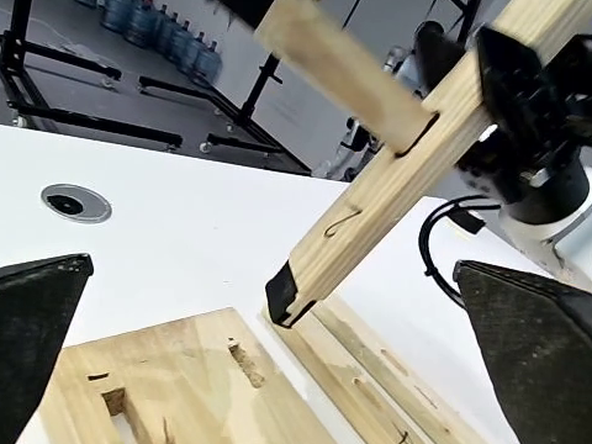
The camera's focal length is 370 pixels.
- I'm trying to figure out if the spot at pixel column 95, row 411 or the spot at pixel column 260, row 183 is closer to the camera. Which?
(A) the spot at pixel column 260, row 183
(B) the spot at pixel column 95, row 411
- (B) the spot at pixel column 95, row 411
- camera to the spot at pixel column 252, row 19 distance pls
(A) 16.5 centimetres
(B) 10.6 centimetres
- (A) 16.5 centimetres
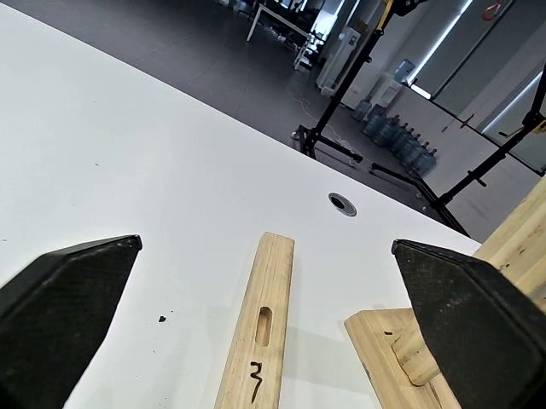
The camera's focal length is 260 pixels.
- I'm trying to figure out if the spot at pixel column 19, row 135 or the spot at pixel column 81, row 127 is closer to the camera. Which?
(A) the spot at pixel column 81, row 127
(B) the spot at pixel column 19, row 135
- (B) the spot at pixel column 19, row 135
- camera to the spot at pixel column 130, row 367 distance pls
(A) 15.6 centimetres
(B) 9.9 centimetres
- (A) 15.6 centimetres
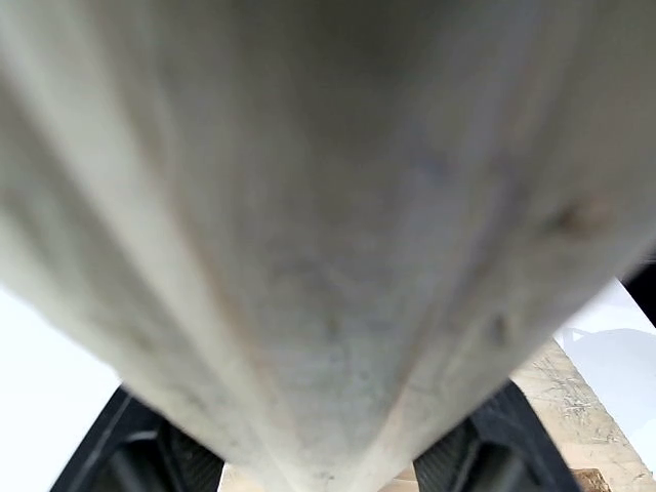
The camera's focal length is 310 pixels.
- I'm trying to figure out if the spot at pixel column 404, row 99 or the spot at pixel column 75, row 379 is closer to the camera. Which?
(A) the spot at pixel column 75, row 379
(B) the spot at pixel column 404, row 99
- (B) the spot at pixel column 404, row 99
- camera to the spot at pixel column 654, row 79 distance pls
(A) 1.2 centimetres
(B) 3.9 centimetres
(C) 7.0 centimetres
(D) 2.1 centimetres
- (B) 3.9 centimetres
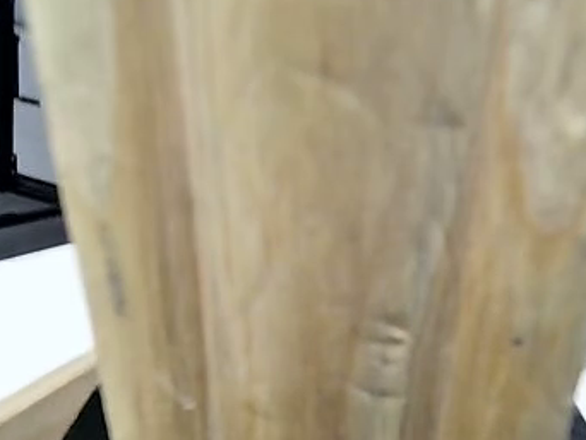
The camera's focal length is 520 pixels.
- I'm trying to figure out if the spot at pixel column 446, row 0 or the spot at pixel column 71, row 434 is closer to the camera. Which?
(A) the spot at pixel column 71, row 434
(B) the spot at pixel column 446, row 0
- (B) the spot at pixel column 446, row 0
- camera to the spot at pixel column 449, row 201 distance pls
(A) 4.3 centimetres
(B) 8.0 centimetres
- (A) 4.3 centimetres
